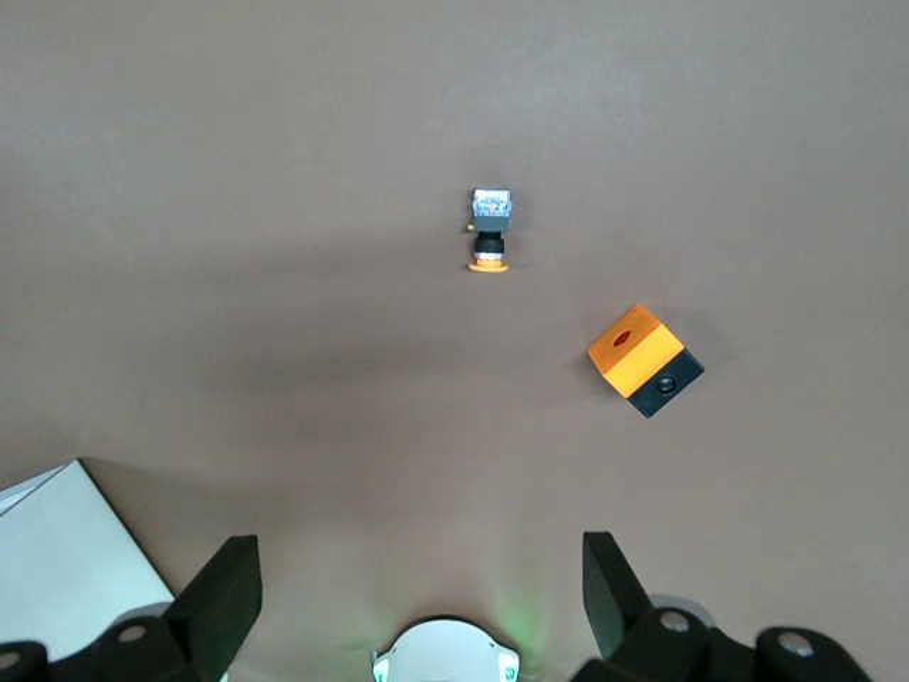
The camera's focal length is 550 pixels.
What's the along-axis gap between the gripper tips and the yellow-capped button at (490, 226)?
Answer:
approximately 36.3 centimetres
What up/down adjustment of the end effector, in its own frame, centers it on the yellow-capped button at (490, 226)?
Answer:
up 12.7 centimetres
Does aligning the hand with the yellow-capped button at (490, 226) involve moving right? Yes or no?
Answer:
yes
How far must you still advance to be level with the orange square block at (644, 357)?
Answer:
approximately 33.7 centimetres
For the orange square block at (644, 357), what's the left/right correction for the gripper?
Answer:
right 18.4 centimetres
